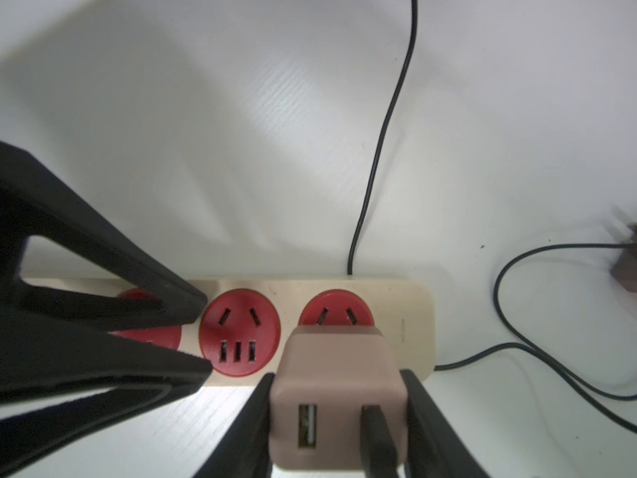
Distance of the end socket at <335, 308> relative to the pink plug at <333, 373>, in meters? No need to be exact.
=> Approx. 0.05 m
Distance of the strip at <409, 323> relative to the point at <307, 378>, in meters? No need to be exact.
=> Approx. 0.07 m
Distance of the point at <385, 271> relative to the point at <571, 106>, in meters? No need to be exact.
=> Approx. 0.17 m
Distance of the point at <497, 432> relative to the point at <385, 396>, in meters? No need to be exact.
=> Approx. 0.14 m
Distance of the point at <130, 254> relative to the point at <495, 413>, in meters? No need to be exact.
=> Approx. 0.21 m
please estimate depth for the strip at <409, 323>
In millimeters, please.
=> Approx. 133 mm
